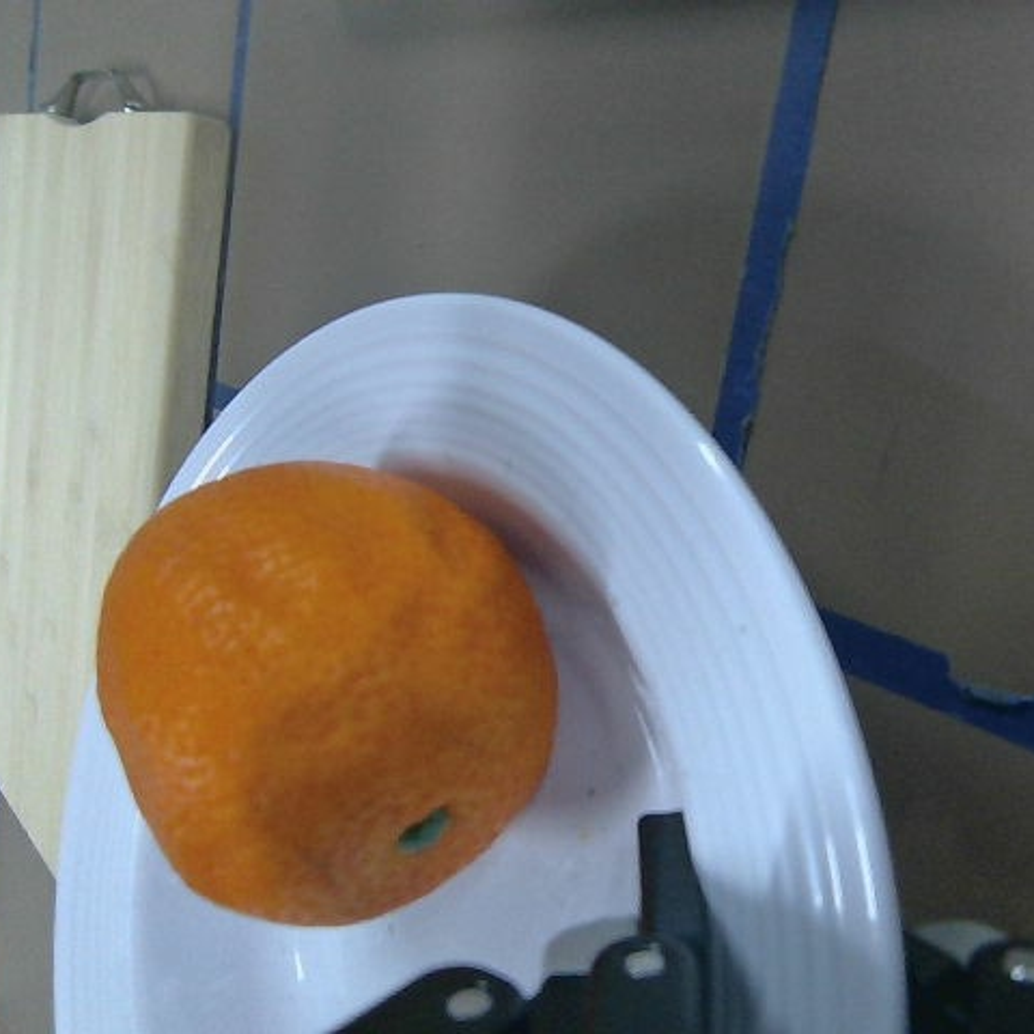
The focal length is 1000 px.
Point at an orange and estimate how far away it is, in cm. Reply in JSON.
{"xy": [330, 677], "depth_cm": 14.2}
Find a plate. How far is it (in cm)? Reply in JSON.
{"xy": [707, 709], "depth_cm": 12.8}
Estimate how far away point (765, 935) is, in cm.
11.7
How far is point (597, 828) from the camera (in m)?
0.177
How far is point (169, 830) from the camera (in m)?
0.146
